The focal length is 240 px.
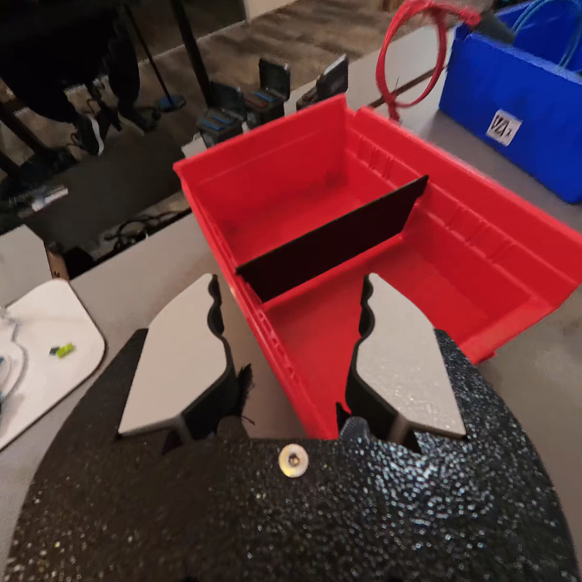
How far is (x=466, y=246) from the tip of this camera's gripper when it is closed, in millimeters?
182

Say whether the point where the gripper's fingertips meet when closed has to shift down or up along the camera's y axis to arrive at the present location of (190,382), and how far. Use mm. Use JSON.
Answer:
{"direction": "down", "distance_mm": 35}

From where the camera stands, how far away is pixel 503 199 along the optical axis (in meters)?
0.184

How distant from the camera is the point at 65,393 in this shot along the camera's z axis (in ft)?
0.817

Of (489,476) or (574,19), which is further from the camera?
(574,19)

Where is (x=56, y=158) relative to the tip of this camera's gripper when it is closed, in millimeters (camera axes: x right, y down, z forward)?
(-1361, -759, 1271)

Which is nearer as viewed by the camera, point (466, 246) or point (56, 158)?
point (466, 246)

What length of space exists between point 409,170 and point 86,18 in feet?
5.221

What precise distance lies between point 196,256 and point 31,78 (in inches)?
71.62

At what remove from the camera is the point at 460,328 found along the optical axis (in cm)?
23.5

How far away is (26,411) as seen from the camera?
244 millimetres

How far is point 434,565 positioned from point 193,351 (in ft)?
0.233

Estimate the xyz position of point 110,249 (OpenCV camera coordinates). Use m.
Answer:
(-0.329, -0.075, 0.445)

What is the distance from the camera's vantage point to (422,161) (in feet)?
0.755

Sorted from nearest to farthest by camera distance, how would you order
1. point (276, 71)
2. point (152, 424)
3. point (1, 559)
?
point (152, 424), point (1, 559), point (276, 71)

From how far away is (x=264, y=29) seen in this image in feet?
9.205

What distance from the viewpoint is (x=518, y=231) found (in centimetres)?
18.4

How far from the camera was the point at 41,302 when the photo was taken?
309mm

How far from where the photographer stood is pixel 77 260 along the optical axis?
414 millimetres

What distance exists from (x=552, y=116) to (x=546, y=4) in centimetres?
24.4

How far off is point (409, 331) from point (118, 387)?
9.3 centimetres

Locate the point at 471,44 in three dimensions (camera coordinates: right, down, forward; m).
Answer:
(0.238, -0.324, 0.321)

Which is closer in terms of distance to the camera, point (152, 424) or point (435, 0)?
point (152, 424)

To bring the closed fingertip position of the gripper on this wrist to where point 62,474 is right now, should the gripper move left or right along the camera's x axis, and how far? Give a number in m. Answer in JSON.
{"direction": "left", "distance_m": 0.048}

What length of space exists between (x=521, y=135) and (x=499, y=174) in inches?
1.79

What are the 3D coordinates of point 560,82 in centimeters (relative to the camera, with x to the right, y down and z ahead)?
(28.1, -21.7, 25.5)

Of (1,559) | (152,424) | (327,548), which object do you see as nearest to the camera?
(327,548)
